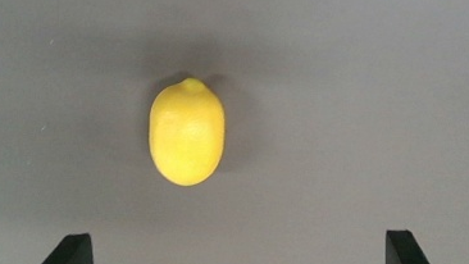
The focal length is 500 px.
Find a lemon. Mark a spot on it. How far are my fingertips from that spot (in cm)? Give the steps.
Where the fingertips would meet: pixel (239, 240), depth: about 16.4 cm
Lemon: pixel (187, 112), depth: about 39.4 cm
Forward = object depth - fingertip depth = 39.4 - 16.4 = 23.0 cm
Right of the fingertips: about -5.6 cm
Down from the fingertips: about -1.8 cm
Distance = sqrt(forward^2 + right^2 + down^2) = sqrt(23.0^2 + (-5.6)^2 + (-1.8)^2) = 23.7 cm
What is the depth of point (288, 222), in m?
0.476
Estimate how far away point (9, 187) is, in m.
0.469
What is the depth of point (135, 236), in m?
0.483
